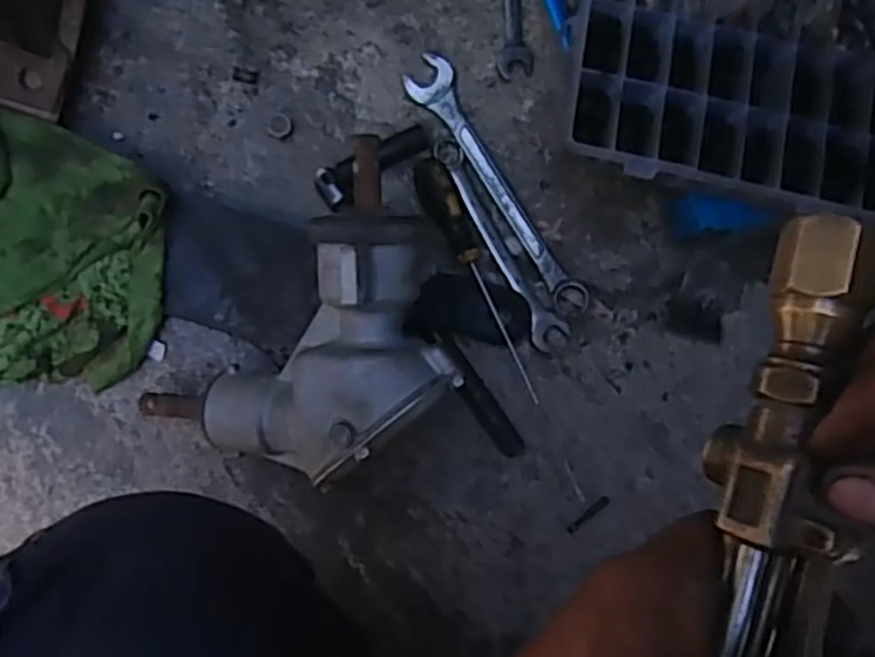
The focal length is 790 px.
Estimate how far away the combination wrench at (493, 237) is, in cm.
54.6
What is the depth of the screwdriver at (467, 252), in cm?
53.4
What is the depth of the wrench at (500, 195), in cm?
54.2
